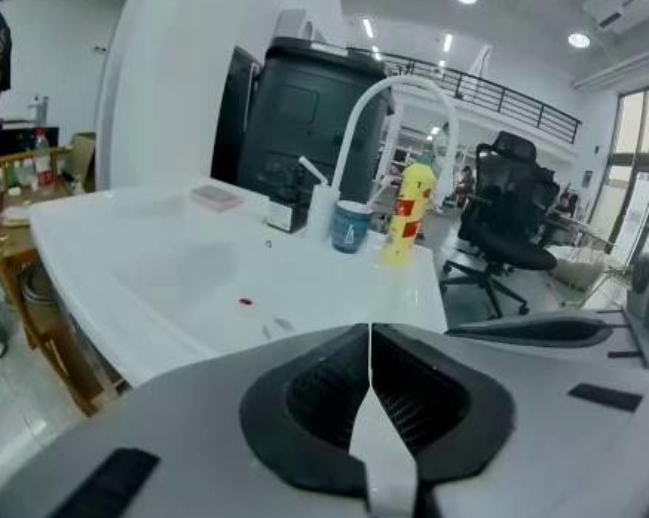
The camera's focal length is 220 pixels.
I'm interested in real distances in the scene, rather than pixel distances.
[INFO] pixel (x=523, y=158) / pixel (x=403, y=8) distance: 494 centimetres
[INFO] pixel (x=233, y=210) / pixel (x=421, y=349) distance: 55 centimetres
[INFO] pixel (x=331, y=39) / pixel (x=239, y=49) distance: 224 centimetres
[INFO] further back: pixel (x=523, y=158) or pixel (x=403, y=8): Pixel (x=403, y=8)
